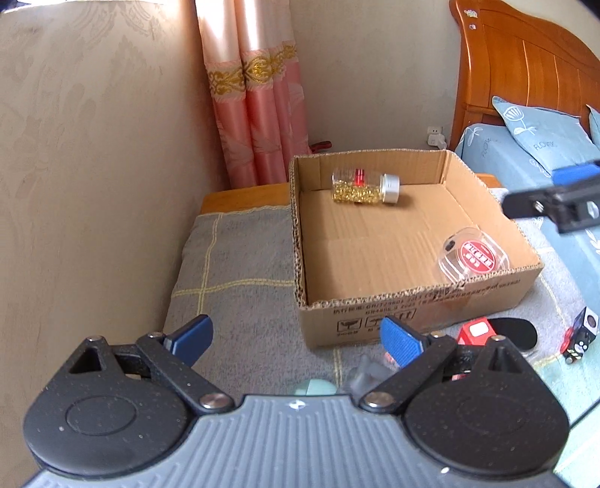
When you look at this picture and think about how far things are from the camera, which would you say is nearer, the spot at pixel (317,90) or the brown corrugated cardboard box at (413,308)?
The brown corrugated cardboard box at (413,308).
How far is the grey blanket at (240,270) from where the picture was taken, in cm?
Around 32.7 cm.
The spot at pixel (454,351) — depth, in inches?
Around 3.2 in.
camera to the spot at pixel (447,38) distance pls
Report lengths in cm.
Around 81.4 cm.
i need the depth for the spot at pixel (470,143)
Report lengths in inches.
Around 36.2 in.
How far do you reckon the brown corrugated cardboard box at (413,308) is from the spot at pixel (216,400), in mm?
Around 190 mm.
